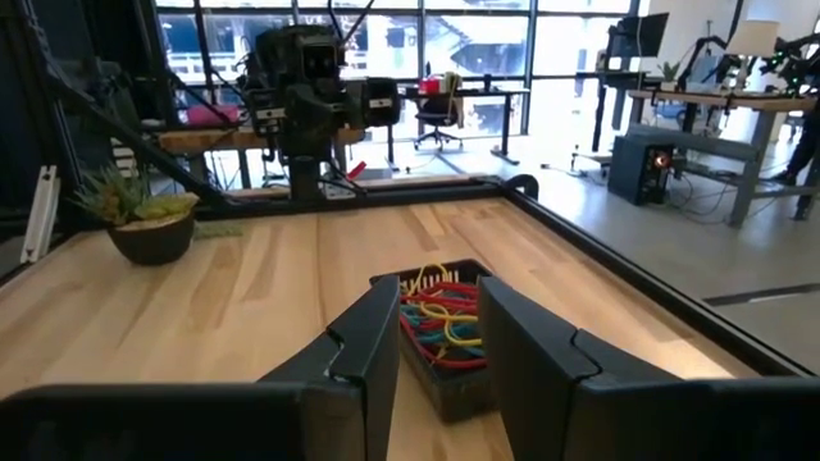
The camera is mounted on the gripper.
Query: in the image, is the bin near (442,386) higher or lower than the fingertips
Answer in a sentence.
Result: The bin near (442,386) is lower in the image.
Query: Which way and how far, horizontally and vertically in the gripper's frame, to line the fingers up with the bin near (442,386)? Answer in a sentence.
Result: It's 1.2 centimetres right and 14.1 centimetres down.
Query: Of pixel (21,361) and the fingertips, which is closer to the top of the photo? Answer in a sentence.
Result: The fingertips are nearer the top of the photo than pixel (21,361).
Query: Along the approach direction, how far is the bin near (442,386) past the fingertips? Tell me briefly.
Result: About 12.8 centimetres.
